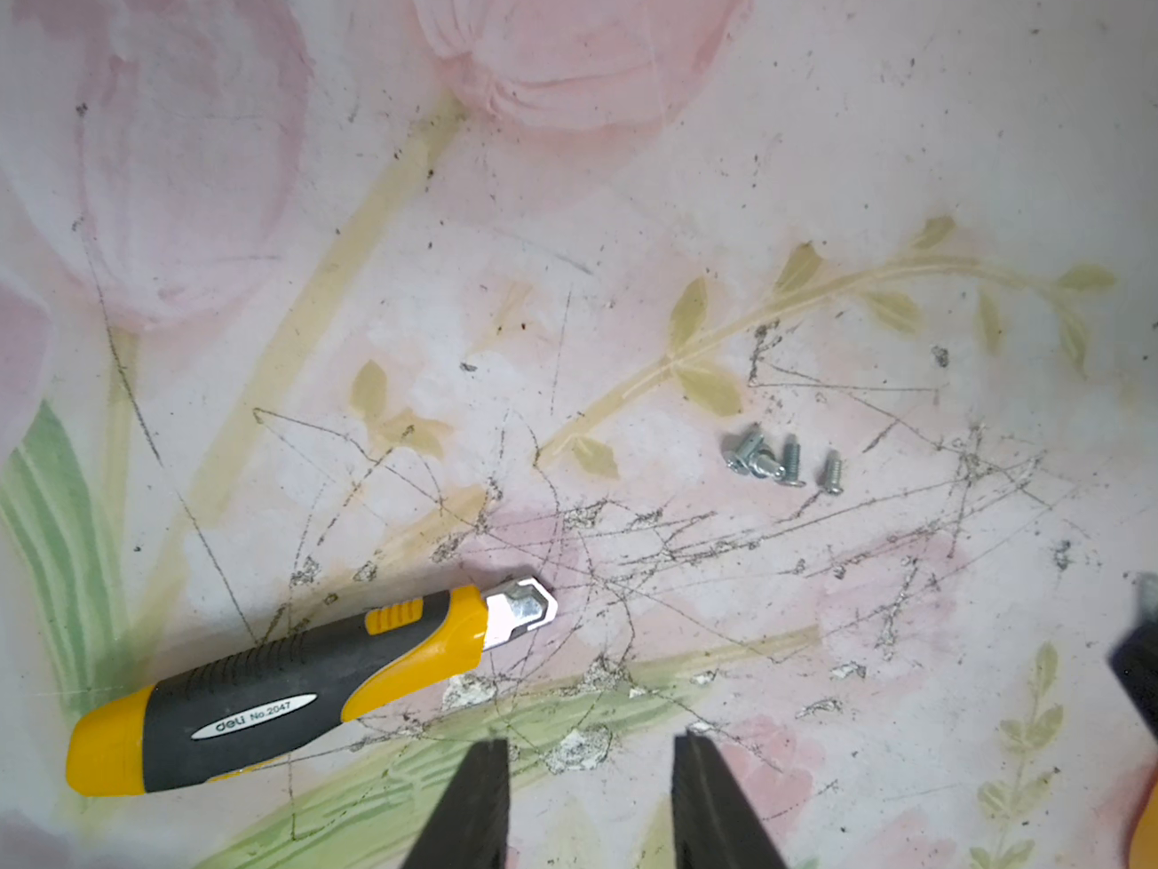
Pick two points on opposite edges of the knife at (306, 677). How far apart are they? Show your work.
Actual size ≈ 3.3 cm
Edges: (291, 635), (326, 732)
Size in pixels = √((326 − 291)² + (732 − 635)²) = 103 px
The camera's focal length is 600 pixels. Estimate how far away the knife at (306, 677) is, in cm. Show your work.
Depth = focal length × actual size / size in pixels = 600 × 3.3 / 103 = 19.2 cm
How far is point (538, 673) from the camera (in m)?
0.233
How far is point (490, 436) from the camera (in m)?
0.213
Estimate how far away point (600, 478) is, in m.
0.224
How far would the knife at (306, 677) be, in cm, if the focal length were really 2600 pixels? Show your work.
Depth = focal length × actual size / size in pixels = 2600 × 3.3 / 103 = 83.3 cm
